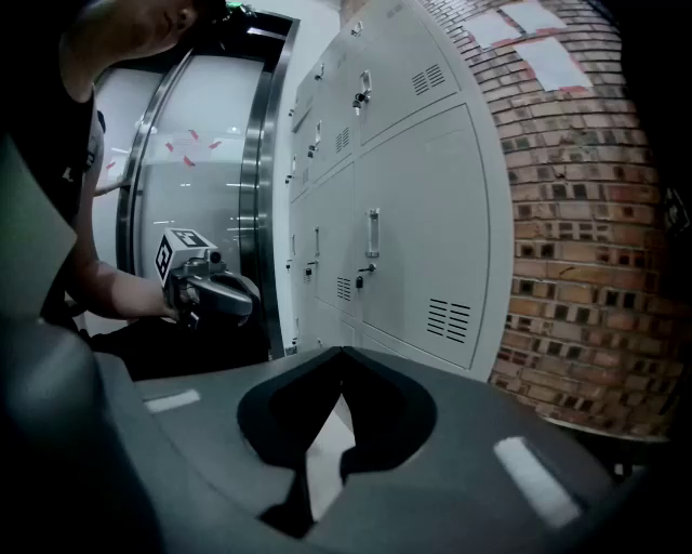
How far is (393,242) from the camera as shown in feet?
1.064

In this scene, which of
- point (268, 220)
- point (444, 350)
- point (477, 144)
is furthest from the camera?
point (268, 220)

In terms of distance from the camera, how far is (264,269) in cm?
85.8

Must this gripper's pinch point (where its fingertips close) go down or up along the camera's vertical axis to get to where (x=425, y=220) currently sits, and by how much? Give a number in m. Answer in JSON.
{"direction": "up", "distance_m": 0.149}

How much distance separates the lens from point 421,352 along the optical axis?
287 mm

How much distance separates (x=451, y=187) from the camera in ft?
0.709

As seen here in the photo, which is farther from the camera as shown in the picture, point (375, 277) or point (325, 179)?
point (325, 179)

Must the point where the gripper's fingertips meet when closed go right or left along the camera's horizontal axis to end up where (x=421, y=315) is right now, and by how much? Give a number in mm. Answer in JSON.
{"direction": "right", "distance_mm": 146}

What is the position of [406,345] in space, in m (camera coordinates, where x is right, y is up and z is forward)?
(0.124, -0.148, 0.315)

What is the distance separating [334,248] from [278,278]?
52.2 centimetres

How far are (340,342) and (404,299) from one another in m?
0.311

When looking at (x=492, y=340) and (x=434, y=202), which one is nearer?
(x=492, y=340)

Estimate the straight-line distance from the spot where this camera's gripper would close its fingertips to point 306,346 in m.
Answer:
0.786

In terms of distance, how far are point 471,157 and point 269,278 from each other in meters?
0.946

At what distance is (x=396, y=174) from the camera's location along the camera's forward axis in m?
0.295

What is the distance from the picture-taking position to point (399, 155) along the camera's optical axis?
0.921 ft

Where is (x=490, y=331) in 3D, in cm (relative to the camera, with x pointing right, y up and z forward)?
(21.3, -8.4, 18.8)

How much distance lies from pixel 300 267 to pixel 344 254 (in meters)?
0.368

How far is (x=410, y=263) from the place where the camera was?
29.6 cm

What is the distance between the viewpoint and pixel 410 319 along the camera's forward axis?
0.306m

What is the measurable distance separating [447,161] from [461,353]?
12.54 inches

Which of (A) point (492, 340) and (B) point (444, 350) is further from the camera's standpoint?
(B) point (444, 350)

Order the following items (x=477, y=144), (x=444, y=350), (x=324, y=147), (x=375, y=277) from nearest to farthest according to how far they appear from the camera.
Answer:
(x=477, y=144) < (x=444, y=350) < (x=375, y=277) < (x=324, y=147)

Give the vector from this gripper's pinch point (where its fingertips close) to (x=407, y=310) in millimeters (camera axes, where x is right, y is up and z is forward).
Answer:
(127, -17, 204)

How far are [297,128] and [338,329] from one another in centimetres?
105.3

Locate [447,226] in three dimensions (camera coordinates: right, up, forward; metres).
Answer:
(0.161, 0.078, 0.233)

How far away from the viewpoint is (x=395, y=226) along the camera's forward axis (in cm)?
31.6
